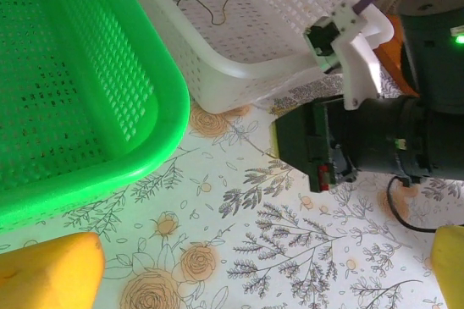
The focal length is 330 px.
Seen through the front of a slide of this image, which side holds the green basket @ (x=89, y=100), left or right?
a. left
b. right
a
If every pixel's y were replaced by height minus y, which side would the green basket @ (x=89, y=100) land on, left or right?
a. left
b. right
a
